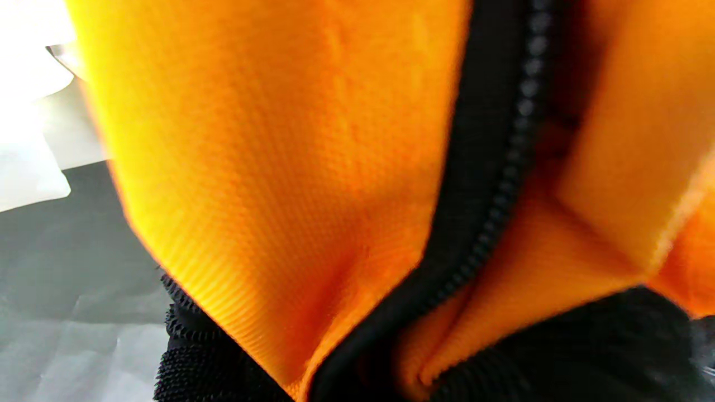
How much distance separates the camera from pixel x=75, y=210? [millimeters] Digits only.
455

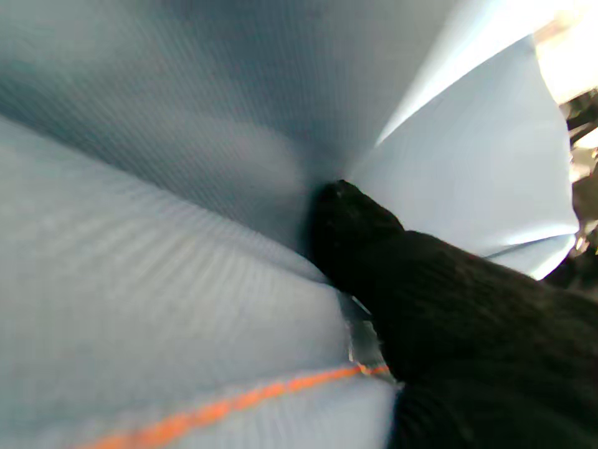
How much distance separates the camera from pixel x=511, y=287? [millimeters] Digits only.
61

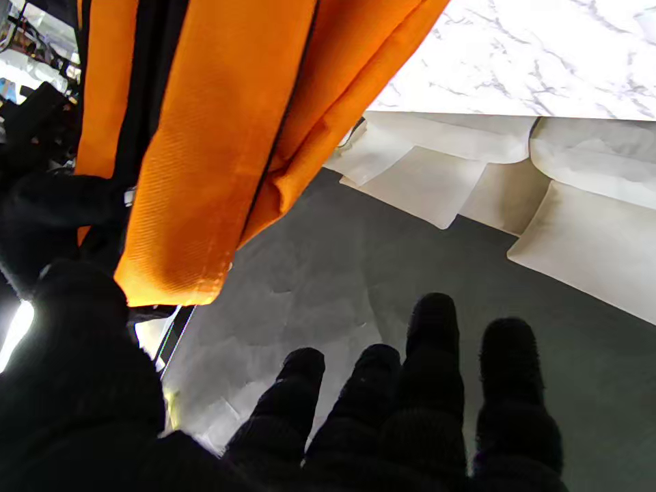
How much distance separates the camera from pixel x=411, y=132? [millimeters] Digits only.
821

